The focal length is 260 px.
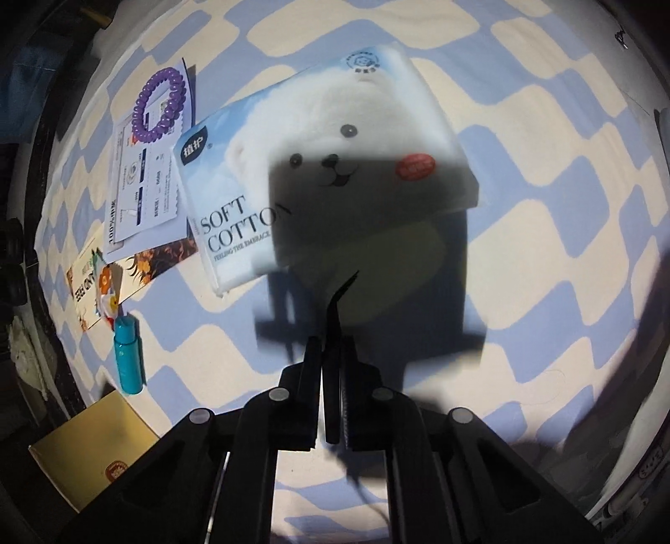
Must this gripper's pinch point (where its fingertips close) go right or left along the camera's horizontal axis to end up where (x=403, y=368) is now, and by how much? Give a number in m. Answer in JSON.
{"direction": "right", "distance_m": 0.038}

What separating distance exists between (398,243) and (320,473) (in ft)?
0.578

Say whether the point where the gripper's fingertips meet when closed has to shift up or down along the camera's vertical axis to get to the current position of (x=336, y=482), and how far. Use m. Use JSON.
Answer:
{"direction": "down", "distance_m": 0.122}

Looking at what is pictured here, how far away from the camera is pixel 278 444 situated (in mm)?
66

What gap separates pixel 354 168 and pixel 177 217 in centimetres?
10.5

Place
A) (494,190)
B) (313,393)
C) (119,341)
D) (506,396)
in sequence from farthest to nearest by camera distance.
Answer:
1. (119,341)
2. (506,396)
3. (494,190)
4. (313,393)

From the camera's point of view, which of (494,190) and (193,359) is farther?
(193,359)

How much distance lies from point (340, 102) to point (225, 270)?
0.303 ft

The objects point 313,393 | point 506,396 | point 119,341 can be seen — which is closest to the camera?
point 313,393

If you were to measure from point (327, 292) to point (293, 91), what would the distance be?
3.79 inches

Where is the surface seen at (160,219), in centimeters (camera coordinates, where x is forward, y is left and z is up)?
(13.1, 10.5, 3.9)

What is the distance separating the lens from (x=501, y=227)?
0.104m

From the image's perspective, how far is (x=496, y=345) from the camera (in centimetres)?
11.7

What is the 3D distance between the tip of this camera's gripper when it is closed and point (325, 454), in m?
0.088

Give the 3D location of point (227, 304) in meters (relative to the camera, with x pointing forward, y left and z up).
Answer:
(0.139, 0.059, -0.012)

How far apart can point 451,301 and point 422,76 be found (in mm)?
112

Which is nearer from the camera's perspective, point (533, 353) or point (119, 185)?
point (533, 353)

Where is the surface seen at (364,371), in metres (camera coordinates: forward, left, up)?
(0.094, -0.013, -0.034)

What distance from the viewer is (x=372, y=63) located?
0.082 meters

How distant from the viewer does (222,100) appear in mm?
114

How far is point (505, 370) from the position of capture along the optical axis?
0.119m

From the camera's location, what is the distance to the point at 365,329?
12.7 cm

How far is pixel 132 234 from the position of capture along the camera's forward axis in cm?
13.8

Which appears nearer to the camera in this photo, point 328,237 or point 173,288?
point 328,237

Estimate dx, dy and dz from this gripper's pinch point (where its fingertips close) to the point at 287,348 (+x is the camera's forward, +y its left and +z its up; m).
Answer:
(0.008, 0.024, 0.000)

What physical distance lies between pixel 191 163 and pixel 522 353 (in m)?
0.205

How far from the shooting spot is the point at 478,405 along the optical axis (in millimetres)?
127
